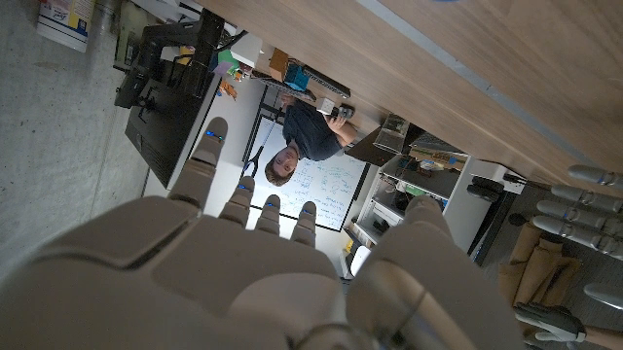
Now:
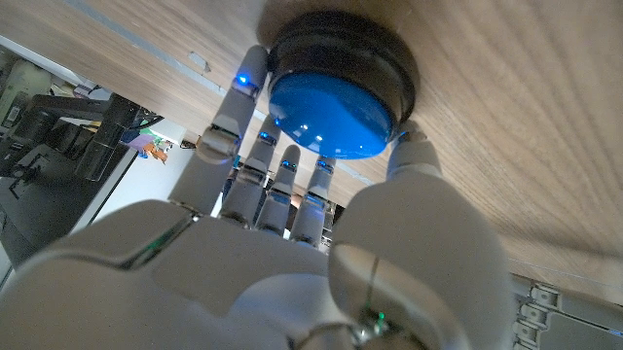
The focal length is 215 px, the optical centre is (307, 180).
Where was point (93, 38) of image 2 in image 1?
out of view
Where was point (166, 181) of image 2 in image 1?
[238, 114]
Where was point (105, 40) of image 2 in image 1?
out of view
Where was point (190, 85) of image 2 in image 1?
out of view
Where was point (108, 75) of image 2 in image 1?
out of view
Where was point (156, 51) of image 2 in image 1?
out of view
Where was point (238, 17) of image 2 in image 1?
out of view
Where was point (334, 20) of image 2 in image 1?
out of view
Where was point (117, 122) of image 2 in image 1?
[208, 40]
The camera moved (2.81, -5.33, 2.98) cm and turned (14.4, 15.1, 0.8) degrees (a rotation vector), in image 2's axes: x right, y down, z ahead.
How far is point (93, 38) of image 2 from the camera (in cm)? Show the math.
Same point in image 1: out of view, so can't triangulate
Estimated depth ~ 20.4 cm
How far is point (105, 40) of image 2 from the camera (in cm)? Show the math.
Same point in image 1: out of view, so can't triangulate
Estimated depth ~ 19.9 cm
